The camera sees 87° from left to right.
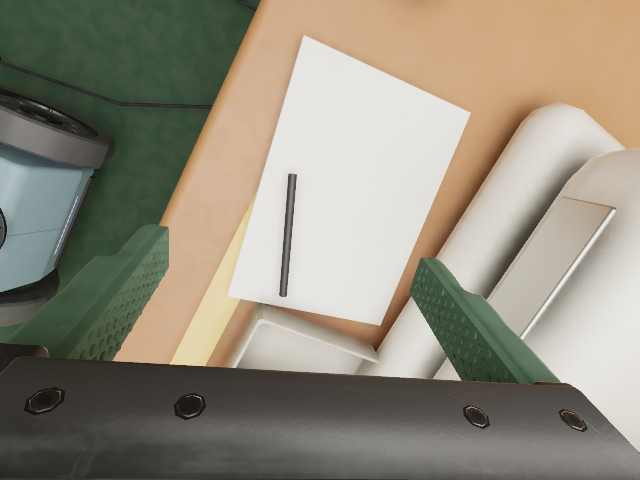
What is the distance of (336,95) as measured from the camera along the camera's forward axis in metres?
0.437

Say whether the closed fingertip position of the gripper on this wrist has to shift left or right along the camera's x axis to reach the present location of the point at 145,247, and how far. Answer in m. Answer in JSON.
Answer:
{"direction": "left", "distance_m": 0.053}

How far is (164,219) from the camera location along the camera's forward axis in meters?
0.451

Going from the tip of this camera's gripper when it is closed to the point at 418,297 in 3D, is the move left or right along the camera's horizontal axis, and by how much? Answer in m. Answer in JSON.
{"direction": "right", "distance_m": 0.055}

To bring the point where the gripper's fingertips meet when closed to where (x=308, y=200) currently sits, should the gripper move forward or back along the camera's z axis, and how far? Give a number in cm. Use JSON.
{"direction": "forward", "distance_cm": 32.0}

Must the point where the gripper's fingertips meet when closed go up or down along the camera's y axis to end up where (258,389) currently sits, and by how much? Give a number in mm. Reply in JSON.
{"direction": "down", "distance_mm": 16}

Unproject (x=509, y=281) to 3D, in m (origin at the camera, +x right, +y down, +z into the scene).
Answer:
(0.217, 0.048, 0.386)

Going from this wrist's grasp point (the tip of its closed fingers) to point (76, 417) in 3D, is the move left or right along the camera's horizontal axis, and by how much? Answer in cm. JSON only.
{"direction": "left", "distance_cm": 2.6}

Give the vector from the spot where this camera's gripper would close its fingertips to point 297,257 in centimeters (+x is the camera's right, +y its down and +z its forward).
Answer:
(-2.4, 1.6, 34.4)

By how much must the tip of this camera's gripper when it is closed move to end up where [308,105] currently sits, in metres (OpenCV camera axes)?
(-0.005, -0.183, 0.281)

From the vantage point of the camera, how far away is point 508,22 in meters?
0.463

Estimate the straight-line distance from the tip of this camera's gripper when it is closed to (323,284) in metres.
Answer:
0.373

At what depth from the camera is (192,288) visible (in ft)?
1.587

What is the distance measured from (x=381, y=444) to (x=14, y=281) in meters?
1.113

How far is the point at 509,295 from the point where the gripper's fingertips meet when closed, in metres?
0.322

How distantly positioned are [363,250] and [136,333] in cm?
35.4

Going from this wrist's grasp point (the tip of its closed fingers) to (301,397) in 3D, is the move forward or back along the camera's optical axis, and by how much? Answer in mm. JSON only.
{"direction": "back", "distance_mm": 93}

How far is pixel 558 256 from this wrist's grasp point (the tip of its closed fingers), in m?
0.323

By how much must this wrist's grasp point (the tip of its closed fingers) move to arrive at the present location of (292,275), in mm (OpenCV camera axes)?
(-32, 43, 351)
